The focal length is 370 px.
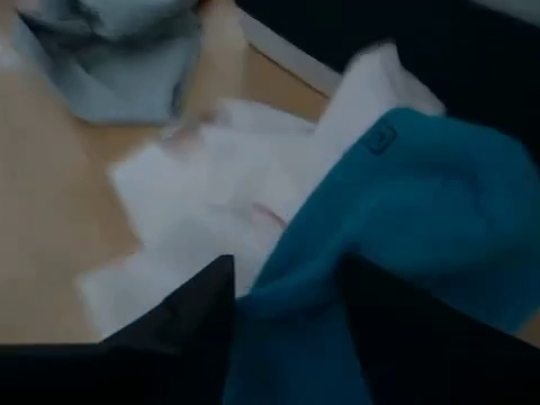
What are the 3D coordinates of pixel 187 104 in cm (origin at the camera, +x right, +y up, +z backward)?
(-5.2, 6.1, -22.7)

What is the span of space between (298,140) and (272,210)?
29mm

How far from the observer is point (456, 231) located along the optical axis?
0.096m

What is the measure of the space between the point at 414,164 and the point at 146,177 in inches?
4.81

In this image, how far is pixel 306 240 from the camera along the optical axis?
0.105 metres

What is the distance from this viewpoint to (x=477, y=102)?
13.0 centimetres

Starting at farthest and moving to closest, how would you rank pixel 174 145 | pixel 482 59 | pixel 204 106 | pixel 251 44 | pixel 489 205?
pixel 251 44
pixel 204 106
pixel 174 145
pixel 482 59
pixel 489 205

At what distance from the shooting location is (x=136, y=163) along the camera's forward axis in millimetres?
179

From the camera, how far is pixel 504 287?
0.099m

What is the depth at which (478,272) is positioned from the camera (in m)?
0.097

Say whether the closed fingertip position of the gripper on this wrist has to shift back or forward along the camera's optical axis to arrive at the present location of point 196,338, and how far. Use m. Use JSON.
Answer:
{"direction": "back", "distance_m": 0.049}

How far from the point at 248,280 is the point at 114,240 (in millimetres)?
88

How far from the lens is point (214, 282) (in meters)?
0.083

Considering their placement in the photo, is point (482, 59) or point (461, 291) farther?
point (482, 59)

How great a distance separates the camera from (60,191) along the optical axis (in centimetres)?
19.1

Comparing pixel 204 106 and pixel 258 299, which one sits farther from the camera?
pixel 204 106

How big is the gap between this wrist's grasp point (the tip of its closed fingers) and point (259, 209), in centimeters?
2.9

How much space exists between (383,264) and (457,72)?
0.080 meters

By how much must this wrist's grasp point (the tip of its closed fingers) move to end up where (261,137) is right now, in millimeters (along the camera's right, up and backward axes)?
(-10, 46, -41)

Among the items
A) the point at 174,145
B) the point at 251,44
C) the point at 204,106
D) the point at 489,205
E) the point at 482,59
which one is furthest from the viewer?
the point at 251,44

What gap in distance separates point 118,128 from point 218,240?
0.129m

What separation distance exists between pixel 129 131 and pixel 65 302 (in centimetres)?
10.5

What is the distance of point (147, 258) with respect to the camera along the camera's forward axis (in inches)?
5.65

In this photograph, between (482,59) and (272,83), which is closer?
(482,59)

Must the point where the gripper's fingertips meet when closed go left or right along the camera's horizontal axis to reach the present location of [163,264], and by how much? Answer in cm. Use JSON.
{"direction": "left", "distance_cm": 4.7}

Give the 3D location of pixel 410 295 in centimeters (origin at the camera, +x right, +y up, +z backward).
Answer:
(2.9, -2.0, -7.8)

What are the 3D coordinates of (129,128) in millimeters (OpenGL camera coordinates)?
(-84, 44, -216)
